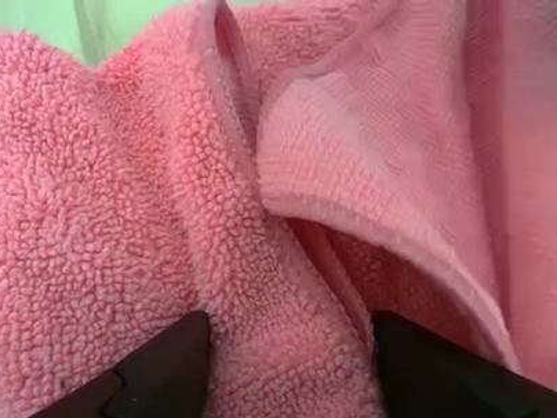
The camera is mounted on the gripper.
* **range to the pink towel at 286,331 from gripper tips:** 1.2 cm
